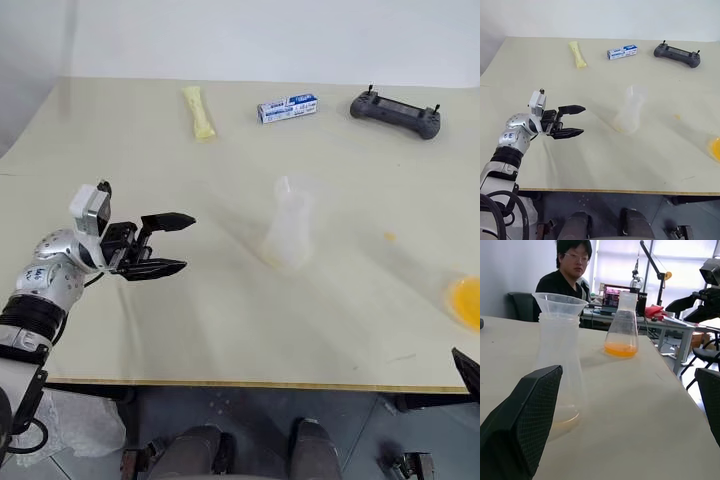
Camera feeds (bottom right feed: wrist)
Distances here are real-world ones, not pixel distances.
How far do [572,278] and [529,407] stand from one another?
3.648 feet

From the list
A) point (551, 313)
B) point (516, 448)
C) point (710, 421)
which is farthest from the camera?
point (551, 313)

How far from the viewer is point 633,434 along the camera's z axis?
246mm

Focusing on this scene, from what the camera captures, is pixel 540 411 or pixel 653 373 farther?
pixel 653 373

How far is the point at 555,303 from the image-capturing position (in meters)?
0.181

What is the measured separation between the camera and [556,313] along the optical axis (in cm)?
18.5

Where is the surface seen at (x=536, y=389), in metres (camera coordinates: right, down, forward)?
(-0.023, 0.011, 0.072)

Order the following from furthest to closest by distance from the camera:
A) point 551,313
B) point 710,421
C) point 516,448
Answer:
point 551,313 → point 710,421 → point 516,448

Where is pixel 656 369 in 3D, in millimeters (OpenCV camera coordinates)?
(138, 23, 479)

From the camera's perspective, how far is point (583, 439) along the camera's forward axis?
230 mm

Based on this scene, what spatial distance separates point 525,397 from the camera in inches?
2.62

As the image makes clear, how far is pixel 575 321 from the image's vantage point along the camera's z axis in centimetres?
19.8

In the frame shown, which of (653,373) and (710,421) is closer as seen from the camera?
(710,421)

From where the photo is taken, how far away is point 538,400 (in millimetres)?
73

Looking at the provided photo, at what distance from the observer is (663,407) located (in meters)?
0.316

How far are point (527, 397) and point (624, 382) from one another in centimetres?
33.5

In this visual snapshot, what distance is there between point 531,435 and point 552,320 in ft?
0.443

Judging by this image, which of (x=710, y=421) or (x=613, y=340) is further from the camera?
(x=613, y=340)

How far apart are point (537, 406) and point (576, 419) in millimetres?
200

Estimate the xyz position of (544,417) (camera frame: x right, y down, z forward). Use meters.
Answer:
(-0.022, 0.023, 0.080)

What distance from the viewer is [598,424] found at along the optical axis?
0.258m

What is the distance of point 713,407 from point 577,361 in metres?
0.161

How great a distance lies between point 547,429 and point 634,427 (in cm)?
19.5
